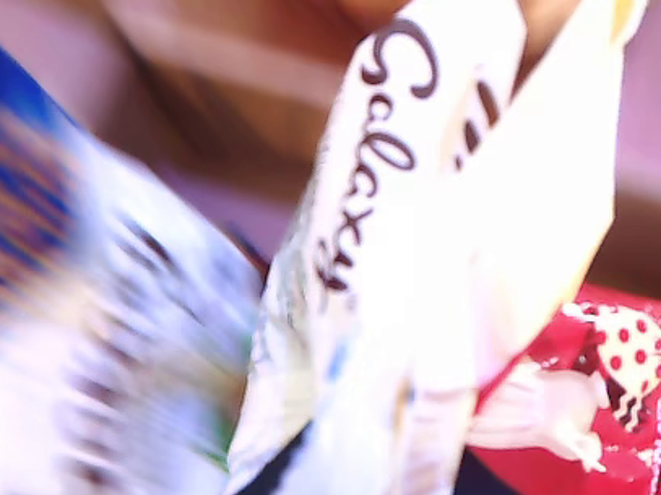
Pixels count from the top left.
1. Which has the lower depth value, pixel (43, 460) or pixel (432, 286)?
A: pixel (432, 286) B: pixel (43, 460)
A
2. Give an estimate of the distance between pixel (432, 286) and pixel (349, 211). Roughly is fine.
15 mm
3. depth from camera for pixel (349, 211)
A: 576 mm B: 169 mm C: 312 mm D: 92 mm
D
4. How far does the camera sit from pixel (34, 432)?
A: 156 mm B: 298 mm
A
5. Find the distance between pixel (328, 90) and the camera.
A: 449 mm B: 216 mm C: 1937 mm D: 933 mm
B
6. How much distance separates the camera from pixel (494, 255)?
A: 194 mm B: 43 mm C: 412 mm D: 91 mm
D
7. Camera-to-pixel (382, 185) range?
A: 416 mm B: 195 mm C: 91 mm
C
